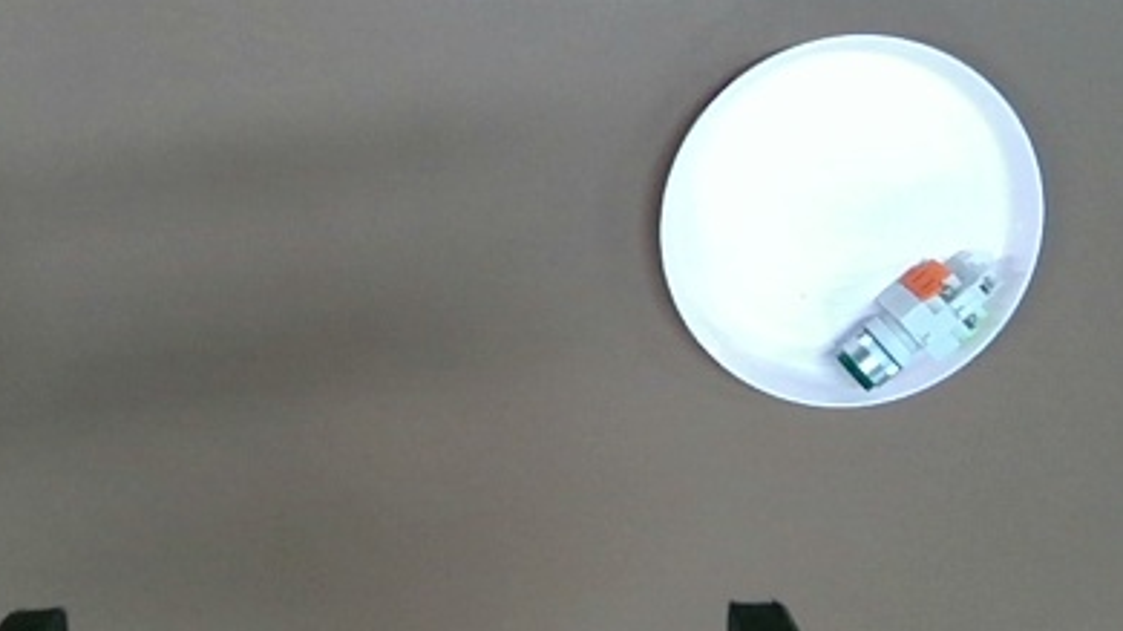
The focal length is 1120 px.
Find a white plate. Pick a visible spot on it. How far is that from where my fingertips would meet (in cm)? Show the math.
Where the fingertips would meet: pixel (399, 626), depth ≈ 16.4 cm
White plate: pixel (859, 157), depth ≈ 54.5 cm
Ahead = object depth − fingertip depth = 54.5 − 16.4 = 38.1 cm
Right of the fingertips ≈ 20.0 cm
Down from the fingertips ≈ -9.1 cm
Distance = √(ahead² + right² + down²) = √(38.1² + 20.0² + (-9.1)²) = 44.0 cm
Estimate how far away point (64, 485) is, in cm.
59.9
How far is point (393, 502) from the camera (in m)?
0.595
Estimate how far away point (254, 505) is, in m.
0.598
